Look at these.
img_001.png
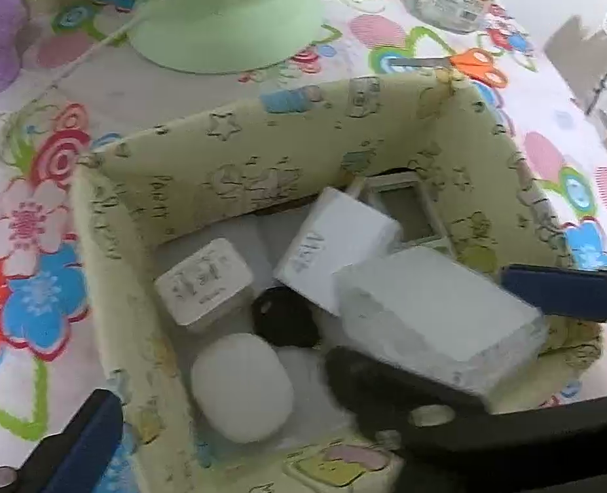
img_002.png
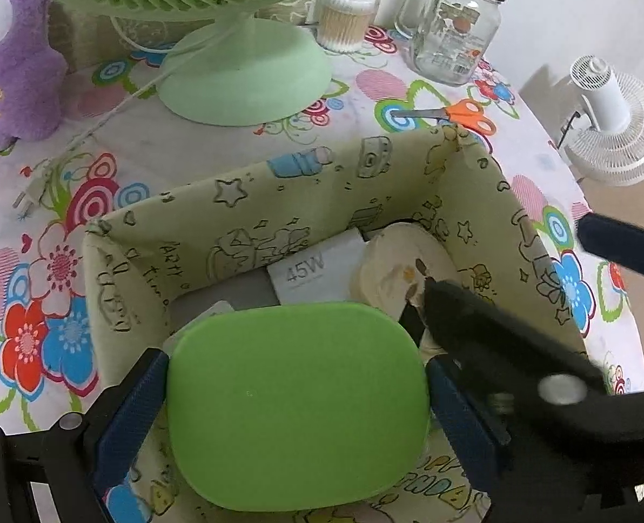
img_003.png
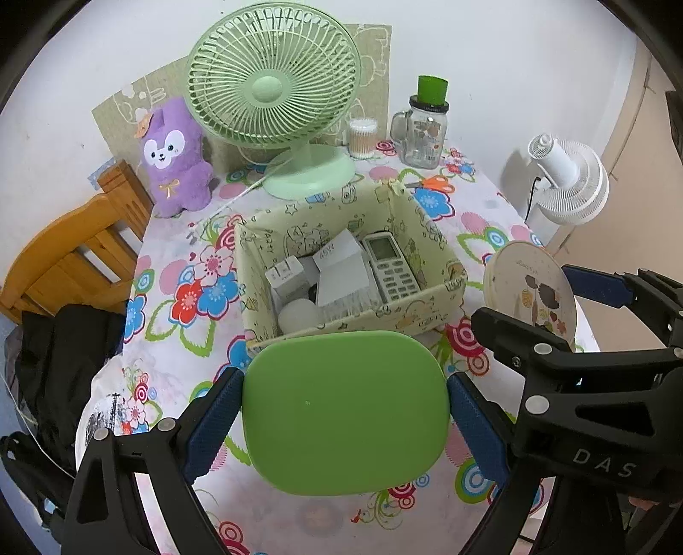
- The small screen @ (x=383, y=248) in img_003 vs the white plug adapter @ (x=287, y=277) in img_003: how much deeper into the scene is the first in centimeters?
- Approx. 4.7 cm.
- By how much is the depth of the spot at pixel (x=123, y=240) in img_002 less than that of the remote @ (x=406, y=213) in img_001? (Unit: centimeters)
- 11.4 cm.
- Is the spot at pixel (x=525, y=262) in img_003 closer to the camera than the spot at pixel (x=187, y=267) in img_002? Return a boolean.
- True
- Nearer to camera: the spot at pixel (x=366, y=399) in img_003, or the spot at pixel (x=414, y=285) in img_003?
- The spot at pixel (x=366, y=399) in img_003.
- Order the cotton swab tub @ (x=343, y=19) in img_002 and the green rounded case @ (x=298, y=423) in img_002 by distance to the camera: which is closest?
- The green rounded case.
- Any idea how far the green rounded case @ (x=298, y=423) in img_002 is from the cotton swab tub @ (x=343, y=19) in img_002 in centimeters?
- Approx. 35.7 cm.
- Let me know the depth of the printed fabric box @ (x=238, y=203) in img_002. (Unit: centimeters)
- Approx. 13.0 cm.
